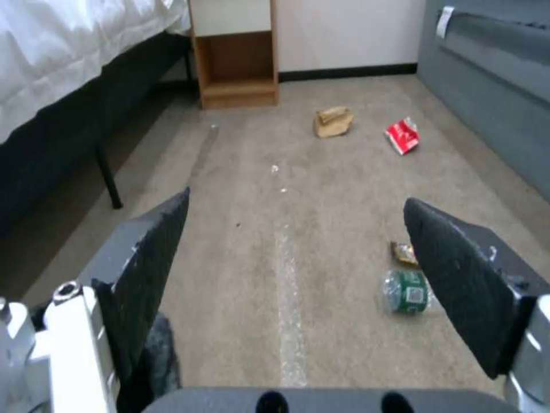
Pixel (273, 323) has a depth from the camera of 587 millimeters.
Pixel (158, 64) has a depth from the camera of 1162 millimeters.
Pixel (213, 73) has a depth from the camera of 1641 millimeters.
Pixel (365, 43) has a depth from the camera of 1610 millimeters.
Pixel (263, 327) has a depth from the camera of 583 millimeters.
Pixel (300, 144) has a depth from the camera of 1129 millimeters.
